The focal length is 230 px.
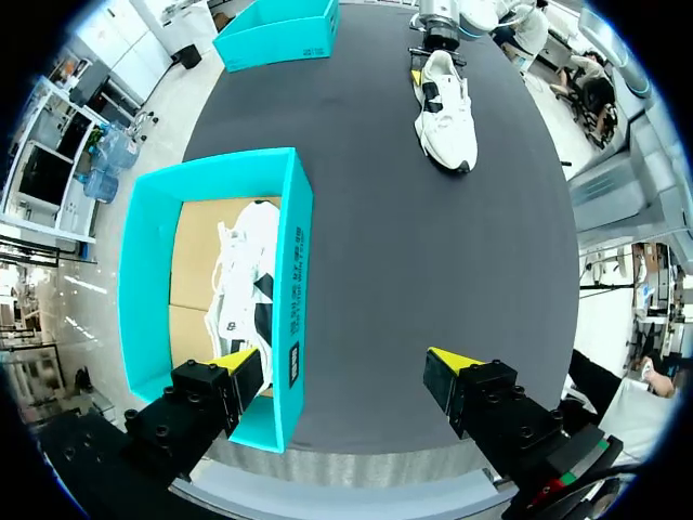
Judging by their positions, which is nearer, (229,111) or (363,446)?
(363,446)

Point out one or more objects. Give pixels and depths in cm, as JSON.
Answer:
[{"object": "boxed sneaker", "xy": [247, 272], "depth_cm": 26.8}]

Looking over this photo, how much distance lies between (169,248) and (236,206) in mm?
170

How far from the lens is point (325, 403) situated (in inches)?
13.49

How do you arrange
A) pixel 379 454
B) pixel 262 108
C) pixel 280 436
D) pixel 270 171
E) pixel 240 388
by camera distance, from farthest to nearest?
pixel 262 108, pixel 379 454, pixel 270 171, pixel 280 436, pixel 240 388

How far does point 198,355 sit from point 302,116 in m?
0.517

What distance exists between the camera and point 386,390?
34.3cm

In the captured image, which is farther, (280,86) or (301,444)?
(280,86)

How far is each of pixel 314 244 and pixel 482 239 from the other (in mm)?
300

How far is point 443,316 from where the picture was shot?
0.352 meters

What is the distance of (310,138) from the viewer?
386mm

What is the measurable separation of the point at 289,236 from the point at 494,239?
14.17 inches

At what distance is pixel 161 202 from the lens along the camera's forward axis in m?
0.319

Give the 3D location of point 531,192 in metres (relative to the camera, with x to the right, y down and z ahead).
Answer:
(0.419, -0.164, 0.369)

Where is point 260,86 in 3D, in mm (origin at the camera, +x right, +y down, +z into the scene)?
(-209, -442, 407)

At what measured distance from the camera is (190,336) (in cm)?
35.2

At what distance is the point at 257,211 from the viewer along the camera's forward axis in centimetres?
30.7

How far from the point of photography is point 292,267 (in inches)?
10.53
